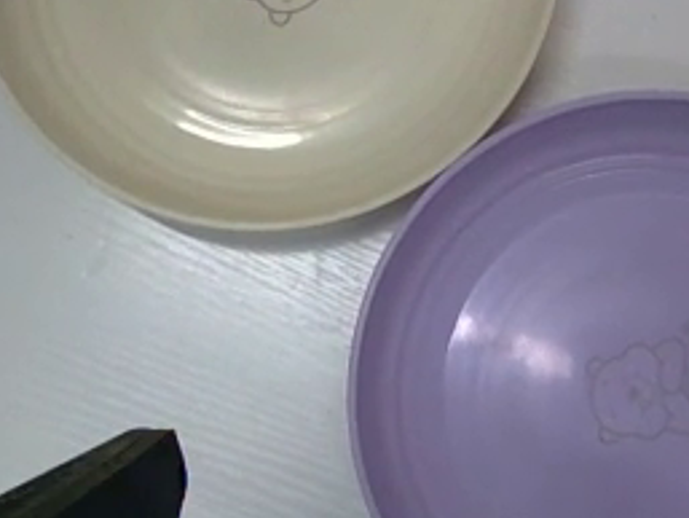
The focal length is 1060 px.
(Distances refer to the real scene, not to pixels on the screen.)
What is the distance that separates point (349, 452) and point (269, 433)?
0.029 meters

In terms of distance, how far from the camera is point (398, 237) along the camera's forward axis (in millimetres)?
349

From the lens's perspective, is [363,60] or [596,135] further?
[363,60]

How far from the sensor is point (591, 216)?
358mm

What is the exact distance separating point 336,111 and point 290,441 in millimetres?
116

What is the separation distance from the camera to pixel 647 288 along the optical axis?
35.4cm

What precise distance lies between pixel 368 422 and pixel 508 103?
0.382 feet

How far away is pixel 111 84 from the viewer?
38.9 centimetres

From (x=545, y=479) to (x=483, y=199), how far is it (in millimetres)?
98

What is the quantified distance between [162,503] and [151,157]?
24.9 cm

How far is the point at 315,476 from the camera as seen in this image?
0.364 metres

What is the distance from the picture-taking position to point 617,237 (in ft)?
1.170

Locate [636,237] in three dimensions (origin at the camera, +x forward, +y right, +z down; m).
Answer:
(0.356, 0.101, -0.008)

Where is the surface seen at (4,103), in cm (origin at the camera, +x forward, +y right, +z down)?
(39.4, -11.7, -5.3)

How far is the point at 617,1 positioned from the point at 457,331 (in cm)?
13.0

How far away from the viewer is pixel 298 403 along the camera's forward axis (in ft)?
1.206

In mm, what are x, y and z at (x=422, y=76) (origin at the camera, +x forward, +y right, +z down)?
(374, 28, -63)

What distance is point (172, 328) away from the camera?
376 mm

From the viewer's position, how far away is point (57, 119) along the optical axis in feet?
1.255
